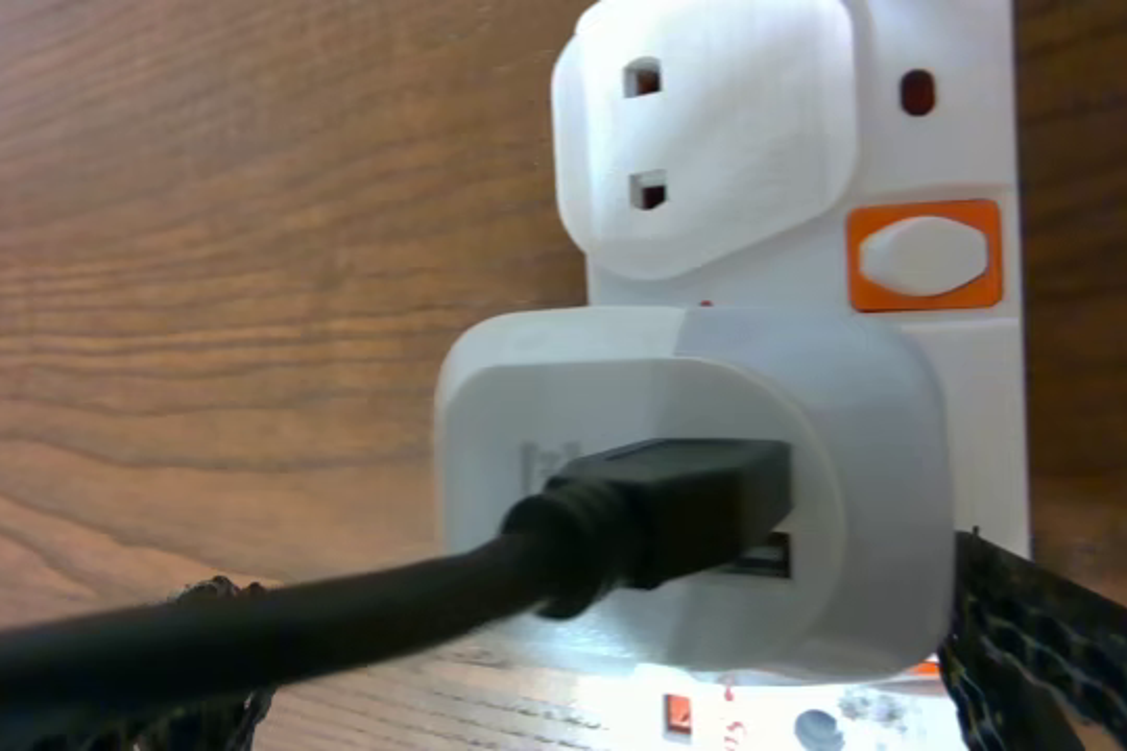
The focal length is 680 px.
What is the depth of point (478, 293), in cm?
15.7
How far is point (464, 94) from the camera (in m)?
0.157
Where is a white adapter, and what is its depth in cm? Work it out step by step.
Location: (783, 128)
Edges: (462, 338), (1019, 338)
Size in pixels = 1019 - 462 = 557 px
Real size: about 8.0 cm
Depth = focal length * real size / size in pixels = 680 * 8.0 / 557 = 9.8 cm
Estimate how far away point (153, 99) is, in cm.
20.4
